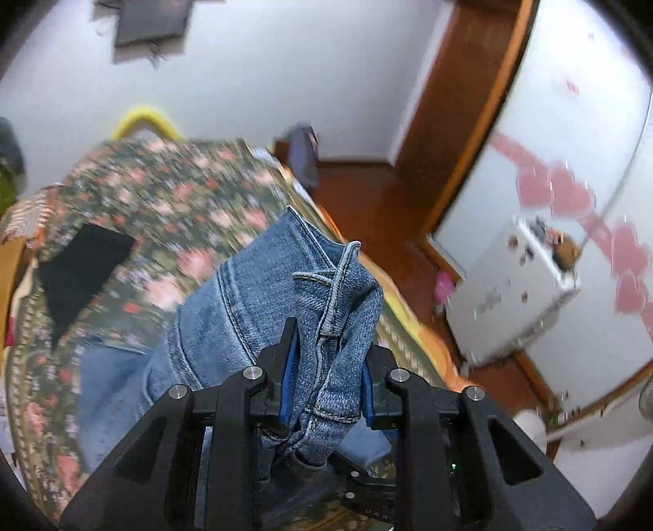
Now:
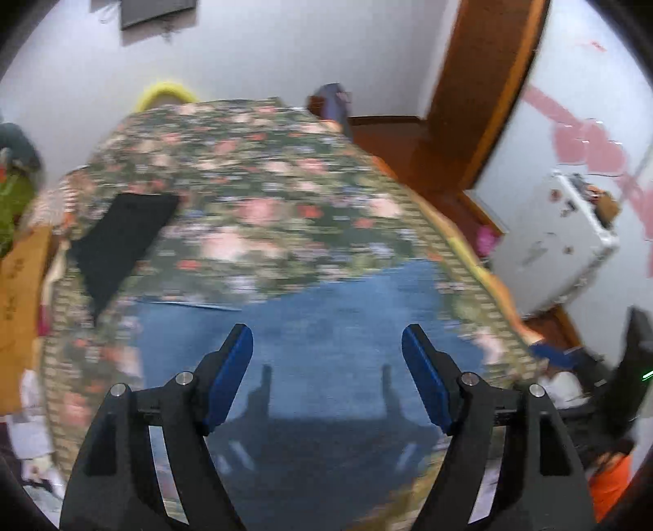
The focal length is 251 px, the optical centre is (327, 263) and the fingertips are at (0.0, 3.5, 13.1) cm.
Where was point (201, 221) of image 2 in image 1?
[146, 267]
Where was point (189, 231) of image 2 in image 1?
[135, 276]
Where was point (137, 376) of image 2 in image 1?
[82, 398]
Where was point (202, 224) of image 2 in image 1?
[147, 270]
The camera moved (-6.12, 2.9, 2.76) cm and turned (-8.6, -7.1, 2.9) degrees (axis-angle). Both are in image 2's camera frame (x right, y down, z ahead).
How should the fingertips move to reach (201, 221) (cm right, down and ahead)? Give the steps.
In image 1: (146, 267)
Lens distortion: too large to triangulate
Estimated depth ≈ 30.4 cm
Right of the camera ≈ -17.0 cm
Down from the camera ≈ -5.6 cm
Offset = (right, down, depth) − fingertips = (-17.0, -5.6, 30.4) − (0.0, 3.5, 13.1) = (-17.0, -9.1, 17.3) cm
Is that point where the fingertips would close? no
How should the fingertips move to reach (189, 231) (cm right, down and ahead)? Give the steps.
In image 1: (135, 276)
Lens distortion: too large to triangulate
Estimated depth ≈ 29.3 cm
Right of the camera ≈ -18.2 cm
Down from the camera ≈ -4.2 cm
Offset = (right, down, depth) − fingertips = (-18.2, -4.2, 29.3) − (0.0, 3.5, 13.1) = (-18.2, -7.7, 16.2) cm
Is that point where the fingertips would close? no
